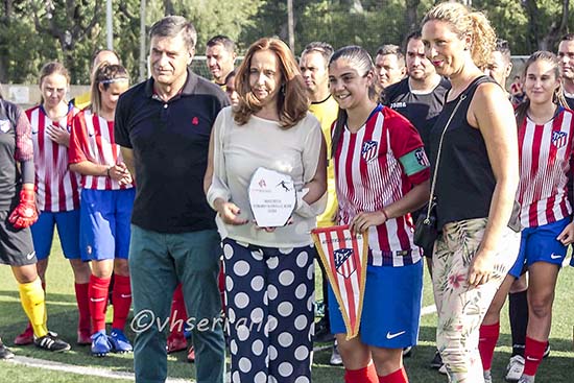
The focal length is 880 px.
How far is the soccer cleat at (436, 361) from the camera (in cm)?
568.6
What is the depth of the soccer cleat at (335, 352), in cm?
585.2
